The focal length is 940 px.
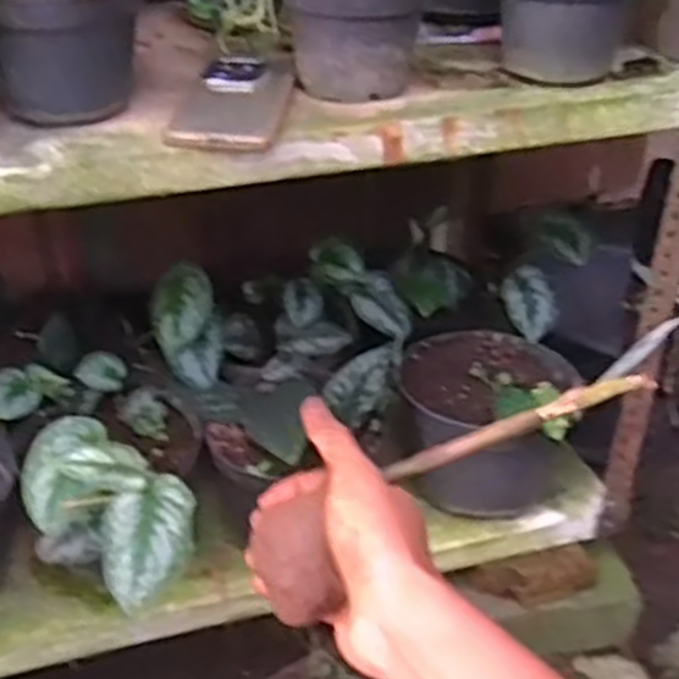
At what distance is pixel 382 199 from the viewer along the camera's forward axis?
1.198 m

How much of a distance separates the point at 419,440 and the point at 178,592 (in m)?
0.271

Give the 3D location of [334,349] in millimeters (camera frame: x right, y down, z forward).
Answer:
(-7, 10, 1013)

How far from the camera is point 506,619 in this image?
3.207 ft

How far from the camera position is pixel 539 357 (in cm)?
101.6

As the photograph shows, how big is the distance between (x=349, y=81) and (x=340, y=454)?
0.317 m

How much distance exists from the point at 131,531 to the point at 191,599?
23.1 cm

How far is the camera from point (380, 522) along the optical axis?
1.579 feet

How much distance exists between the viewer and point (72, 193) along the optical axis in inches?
24.75

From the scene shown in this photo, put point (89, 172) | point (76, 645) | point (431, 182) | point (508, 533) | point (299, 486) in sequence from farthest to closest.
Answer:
point (431, 182), point (508, 533), point (76, 645), point (89, 172), point (299, 486)

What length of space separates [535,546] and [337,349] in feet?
0.918

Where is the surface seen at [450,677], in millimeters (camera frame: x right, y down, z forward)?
(48, 149, 435)

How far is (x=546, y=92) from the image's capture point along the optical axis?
2.407ft

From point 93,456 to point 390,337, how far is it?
36.5cm

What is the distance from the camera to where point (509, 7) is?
72.8cm

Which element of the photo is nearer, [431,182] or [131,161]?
[131,161]

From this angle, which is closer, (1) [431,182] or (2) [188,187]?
(2) [188,187]

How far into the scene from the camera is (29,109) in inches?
25.39

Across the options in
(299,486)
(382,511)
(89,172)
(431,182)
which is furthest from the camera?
(431,182)

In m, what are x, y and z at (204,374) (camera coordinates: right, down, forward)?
(-0.134, 0.034, 0.922)

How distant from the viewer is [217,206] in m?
1.188

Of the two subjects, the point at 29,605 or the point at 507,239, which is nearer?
the point at 29,605

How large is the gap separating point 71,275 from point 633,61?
697 mm
